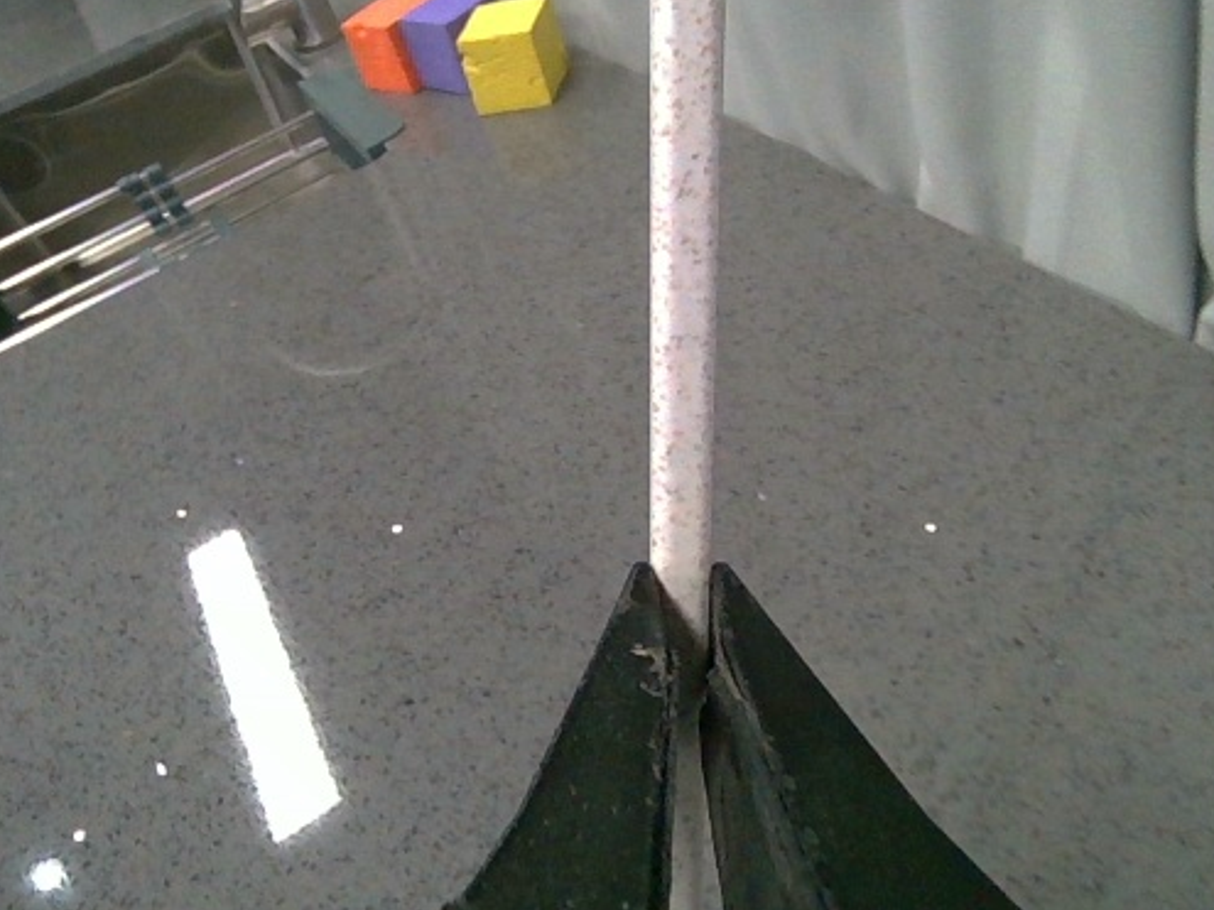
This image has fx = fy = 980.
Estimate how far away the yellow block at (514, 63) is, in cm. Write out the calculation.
Real span ~ 8.1 cm
Opposite edges: (499, 0), (526, 107)
Span in the image = sqrt((526 - 499)**2 + (107 - 0)**2) = 110 px
Depth = focal length * real span / span in the image = 980 * 8.1 / 110 = 72.2 cm
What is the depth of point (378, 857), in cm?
32.7
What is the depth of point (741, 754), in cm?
7.5
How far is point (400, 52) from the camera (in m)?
0.76
